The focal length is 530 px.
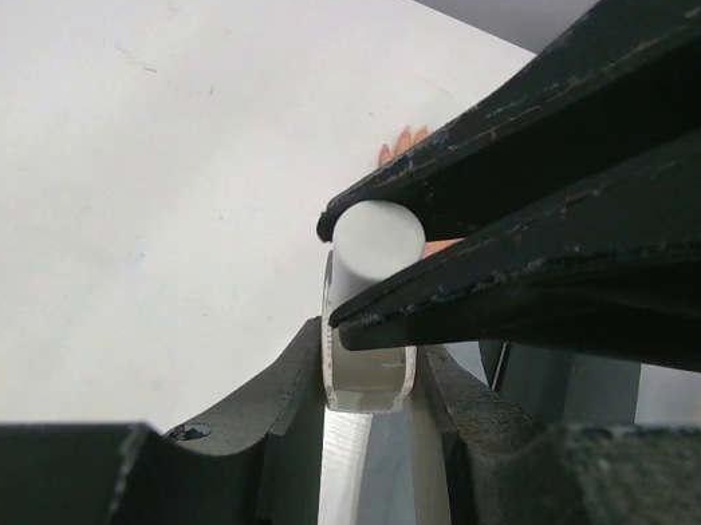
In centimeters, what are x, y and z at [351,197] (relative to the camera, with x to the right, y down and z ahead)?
(0.0, -1.2, 9.5)

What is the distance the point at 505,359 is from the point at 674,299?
1.402 feet

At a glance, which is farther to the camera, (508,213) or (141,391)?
(141,391)

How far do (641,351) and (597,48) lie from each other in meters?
0.056

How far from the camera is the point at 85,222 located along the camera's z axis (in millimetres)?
475

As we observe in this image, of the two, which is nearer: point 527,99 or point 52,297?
point 527,99

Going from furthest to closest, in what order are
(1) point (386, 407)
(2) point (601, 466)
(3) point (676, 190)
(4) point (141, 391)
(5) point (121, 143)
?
1. (5) point (121, 143)
2. (4) point (141, 391)
3. (1) point (386, 407)
4. (3) point (676, 190)
5. (2) point (601, 466)

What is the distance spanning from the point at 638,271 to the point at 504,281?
0.018 m

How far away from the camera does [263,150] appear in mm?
542

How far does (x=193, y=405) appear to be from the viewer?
1.367ft

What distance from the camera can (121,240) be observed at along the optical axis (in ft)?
1.550

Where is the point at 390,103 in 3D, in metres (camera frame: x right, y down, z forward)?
(0.047, -0.182, 0.603)

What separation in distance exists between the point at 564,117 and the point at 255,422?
0.207 ft

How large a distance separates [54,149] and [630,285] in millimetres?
548

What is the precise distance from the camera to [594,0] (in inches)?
26.14

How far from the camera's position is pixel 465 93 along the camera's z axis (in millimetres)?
632

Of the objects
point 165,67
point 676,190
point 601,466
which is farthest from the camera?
point 165,67

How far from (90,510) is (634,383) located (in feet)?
1.777

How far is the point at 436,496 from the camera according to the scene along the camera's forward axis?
0.080 m

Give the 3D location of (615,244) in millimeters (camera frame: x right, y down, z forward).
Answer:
(33, -2, 63)

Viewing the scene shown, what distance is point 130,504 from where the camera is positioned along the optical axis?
0.114ft

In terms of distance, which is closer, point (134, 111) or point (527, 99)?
point (527, 99)

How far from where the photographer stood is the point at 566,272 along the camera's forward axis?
0.225 feet
